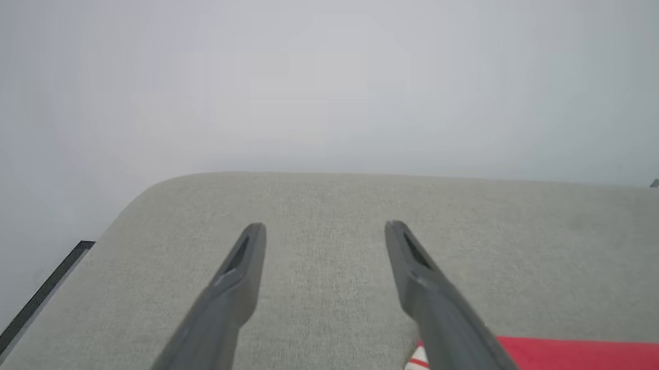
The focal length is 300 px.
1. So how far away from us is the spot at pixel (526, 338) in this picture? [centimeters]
23.8 cm
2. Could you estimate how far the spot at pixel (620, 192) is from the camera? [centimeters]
39.8 cm
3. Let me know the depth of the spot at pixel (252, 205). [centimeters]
37.3 cm
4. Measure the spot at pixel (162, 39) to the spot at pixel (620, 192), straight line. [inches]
27.2 in
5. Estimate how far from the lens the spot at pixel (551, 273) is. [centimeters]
28.5 cm
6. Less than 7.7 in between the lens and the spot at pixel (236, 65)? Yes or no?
no
